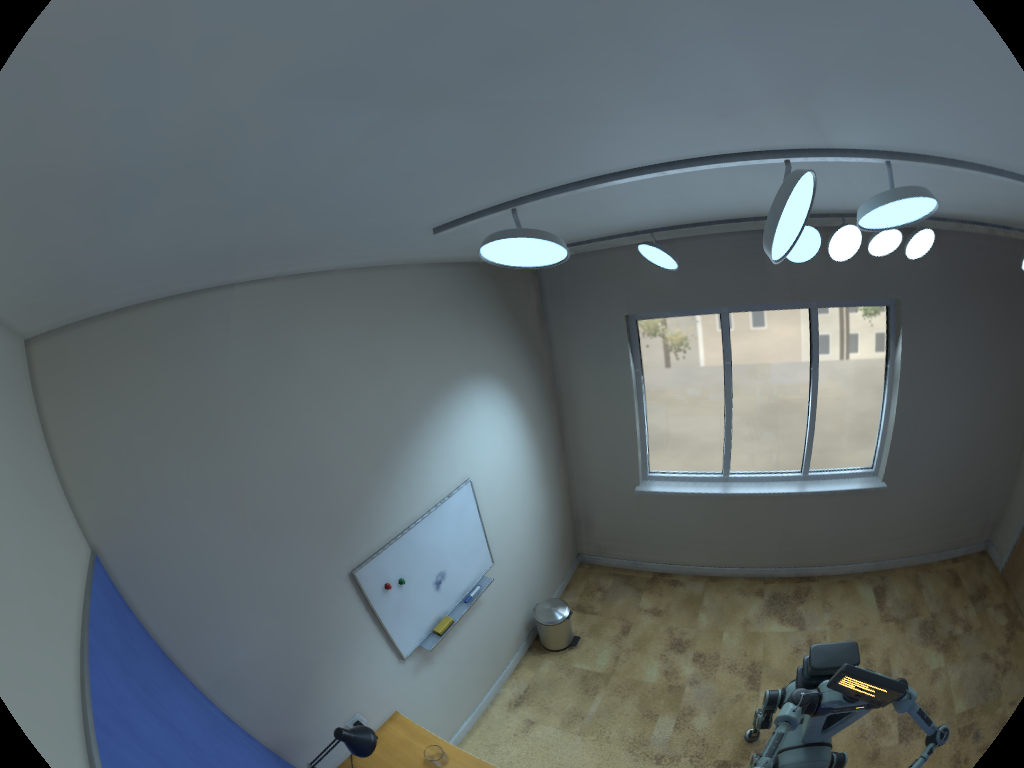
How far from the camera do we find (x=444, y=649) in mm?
1464

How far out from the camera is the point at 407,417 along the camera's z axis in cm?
141.8

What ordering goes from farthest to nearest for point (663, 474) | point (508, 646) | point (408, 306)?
point (663, 474), point (508, 646), point (408, 306)

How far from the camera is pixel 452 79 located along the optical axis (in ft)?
0.890

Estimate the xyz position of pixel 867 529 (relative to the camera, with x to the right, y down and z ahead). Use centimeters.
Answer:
(269.2, 110.2, 162.2)

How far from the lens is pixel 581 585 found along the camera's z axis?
271.2cm

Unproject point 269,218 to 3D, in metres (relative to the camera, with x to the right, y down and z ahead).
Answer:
(-0.426, -0.291, 0.490)

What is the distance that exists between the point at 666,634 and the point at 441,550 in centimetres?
181.9

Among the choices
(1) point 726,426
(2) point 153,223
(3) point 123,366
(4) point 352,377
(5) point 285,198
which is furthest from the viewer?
(1) point 726,426

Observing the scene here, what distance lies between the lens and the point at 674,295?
2049 mm

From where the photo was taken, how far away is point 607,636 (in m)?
2.119

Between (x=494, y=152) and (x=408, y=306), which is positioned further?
(x=408, y=306)

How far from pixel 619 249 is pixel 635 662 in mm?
2756

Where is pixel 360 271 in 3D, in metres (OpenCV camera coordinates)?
(-0.565, -0.419, 1.224)

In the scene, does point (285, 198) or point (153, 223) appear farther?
point (285, 198)

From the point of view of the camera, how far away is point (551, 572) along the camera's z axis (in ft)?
8.272

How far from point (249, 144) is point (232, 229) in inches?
11.32

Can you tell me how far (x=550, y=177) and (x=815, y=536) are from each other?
2977 millimetres

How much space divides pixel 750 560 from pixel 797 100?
302.6 cm

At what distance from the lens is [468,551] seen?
1679 mm

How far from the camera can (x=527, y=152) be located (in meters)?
0.509

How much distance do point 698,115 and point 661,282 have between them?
5.993ft

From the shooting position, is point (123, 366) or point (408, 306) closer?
point (123, 366)
